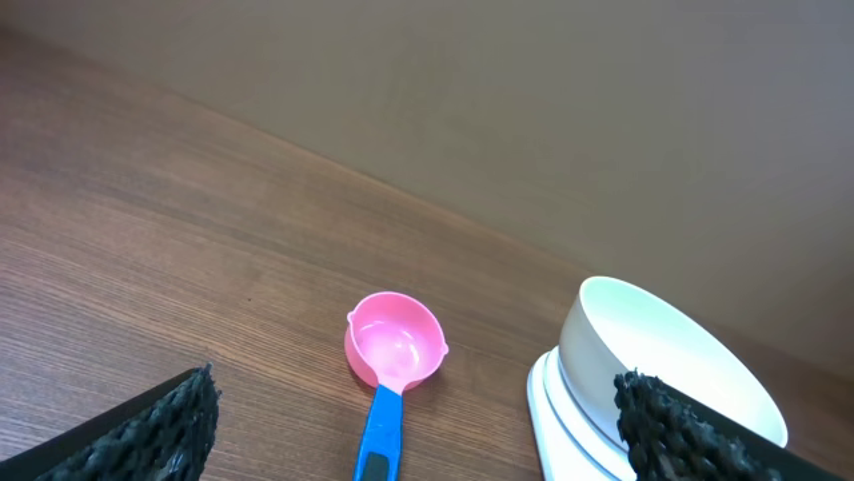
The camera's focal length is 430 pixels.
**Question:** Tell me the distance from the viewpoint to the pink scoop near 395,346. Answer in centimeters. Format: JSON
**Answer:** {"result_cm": 34}

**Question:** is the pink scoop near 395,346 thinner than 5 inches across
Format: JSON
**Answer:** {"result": true}

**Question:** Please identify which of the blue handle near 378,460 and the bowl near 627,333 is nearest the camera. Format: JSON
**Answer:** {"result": "blue handle"}

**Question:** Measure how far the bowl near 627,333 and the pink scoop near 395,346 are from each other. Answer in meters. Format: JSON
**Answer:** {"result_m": 0.22}

